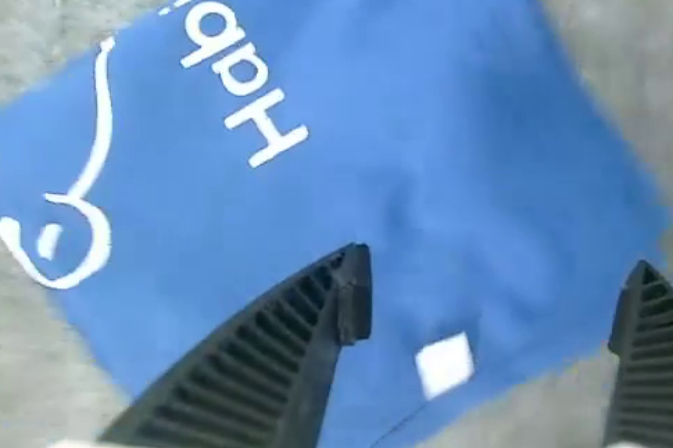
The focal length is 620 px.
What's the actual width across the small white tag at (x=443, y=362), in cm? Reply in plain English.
Side to side, the width of the small white tag at (x=443, y=362) is about 1.9 centimeters.
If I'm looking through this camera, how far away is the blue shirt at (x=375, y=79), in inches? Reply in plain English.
Seen from the camera, the blue shirt at (x=375, y=79) lies at a depth of 8.0 inches.
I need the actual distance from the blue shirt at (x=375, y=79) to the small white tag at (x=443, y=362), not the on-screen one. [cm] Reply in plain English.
Measured point to point, the blue shirt at (x=375, y=79) and the small white tag at (x=443, y=362) are 10.0 centimeters apart.
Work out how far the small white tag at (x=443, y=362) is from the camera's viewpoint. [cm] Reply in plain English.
From the viewpoint of this photo, the small white tag at (x=443, y=362) is 21.6 centimeters away.
